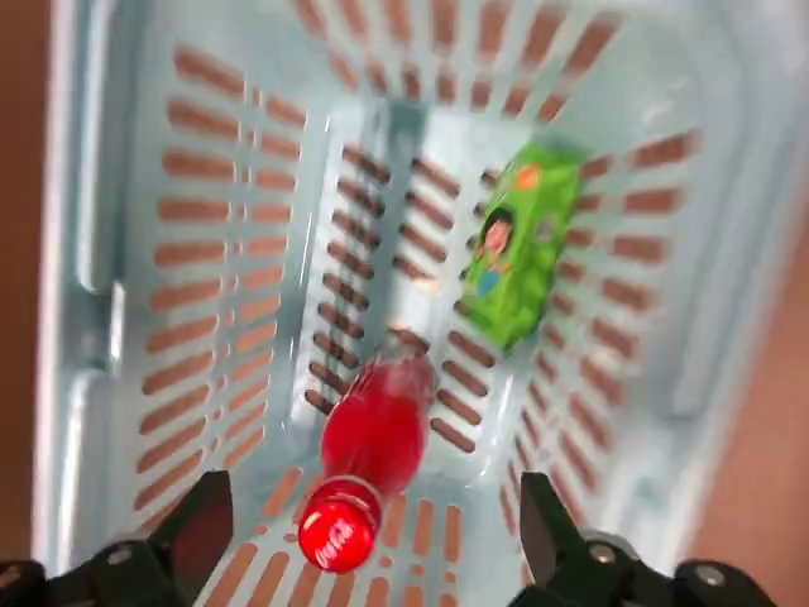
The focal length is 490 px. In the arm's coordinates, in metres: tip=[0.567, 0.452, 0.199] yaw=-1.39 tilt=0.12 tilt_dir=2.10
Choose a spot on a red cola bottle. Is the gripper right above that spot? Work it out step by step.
Red cola bottle: at (373, 435)
Where the gripper would land: (406, 398)
Offset right in the picture: about -0.010 m
Offset up in the picture: about -0.005 m
Picture right, in the arm's axes = (cos(yaw), sin(yaw)) = (cos(-1.39), sin(-1.39)) = (0.180, -0.984)
Picture up, in the arm's axes = (-sin(yaw), cos(yaw)) = (0.984, 0.180)
Move = offset right * picture right + offset up * picture up = -0.010 * (0.180, -0.984) + (-0.005) * (0.984, 0.180) = (-0.007, 0.009) m
Target = tip + move = (0.567, 0.452) + (-0.007, 0.009) = (0.560, 0.461) m
Distance to move = sqrt((-0.007)^2 + 0.009^2) = 0.011 m
Lined up (within 0.02 m)? 0.011 < 0.02, so yes
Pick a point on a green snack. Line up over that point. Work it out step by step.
Green snack: at (518, 247)
Where the gripper would land: (406, 398)
Offset right in the picture: about 0.056 m
Offset up in the picture: about 0.067 m
Picture right, in the arm's axes = (cos(yaw), sin(yaw)) = (cos(-1.39), sin(-1.39)) = (0.180, -0.984)
Picture up, in the arm's axes = (-sin(yaw), cos(yaw)) = (0.984, 0.180)
Move = offset right * picture right + offset up * picture up = 0.056 * (0.180, -0.984) + 0.067 * (0.984, 0.180) = (0.076, -0.043) m
Target = tip + move = (0.567, 0.452) + (0.076, -0.043) = (0.643, 0.409) m
Distance to move = sqrt(0.076^2 + (-0.043)^2) = 0.087 m
Lined up before the move (within 0.02 m)? 0.087 >= 0.02, so no
